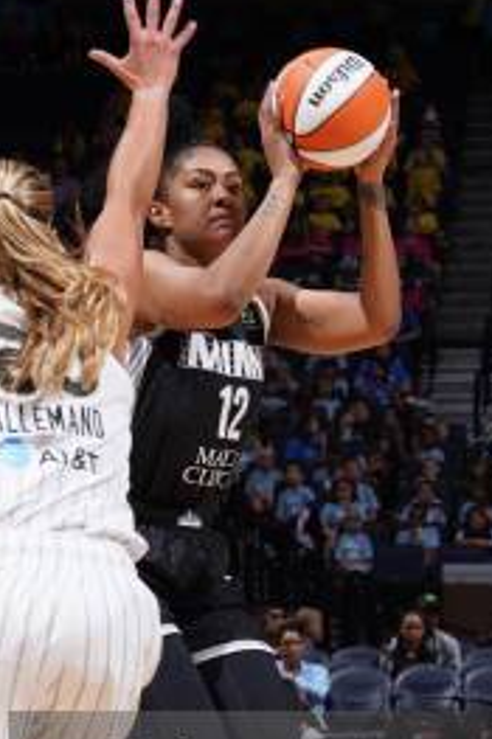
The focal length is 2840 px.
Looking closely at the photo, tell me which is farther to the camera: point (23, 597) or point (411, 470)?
point (411, 470)

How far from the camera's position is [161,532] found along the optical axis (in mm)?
6686

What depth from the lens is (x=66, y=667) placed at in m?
4.87

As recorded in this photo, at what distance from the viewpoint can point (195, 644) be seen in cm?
677

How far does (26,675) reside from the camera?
485cm

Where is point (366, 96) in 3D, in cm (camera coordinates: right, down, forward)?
(27, -61, 637)

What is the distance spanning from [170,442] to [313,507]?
50.4ft

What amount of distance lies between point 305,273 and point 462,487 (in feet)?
14.2

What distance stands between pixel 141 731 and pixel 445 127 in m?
24.1

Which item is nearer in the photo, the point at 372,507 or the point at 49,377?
the point at 49,377

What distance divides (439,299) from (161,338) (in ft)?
70.5

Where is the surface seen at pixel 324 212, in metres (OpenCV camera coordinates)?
(0.76, -1.53, 27.73)

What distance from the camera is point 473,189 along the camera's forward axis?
29.8 metres

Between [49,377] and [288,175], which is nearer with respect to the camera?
[49,377]

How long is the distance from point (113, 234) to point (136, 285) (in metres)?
0.10

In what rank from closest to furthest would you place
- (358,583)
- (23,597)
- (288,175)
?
(23,597)
(288,175)
(358,583)

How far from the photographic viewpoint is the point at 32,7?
31.6 m

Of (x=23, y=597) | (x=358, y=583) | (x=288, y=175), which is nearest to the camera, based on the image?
(x=23, y=597)

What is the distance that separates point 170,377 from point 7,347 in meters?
1.68

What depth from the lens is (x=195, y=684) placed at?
658cm

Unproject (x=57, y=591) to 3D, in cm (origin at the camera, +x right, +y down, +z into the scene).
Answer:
(-33, 38, 489)

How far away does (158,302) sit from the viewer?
607cm

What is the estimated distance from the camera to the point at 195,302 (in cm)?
591
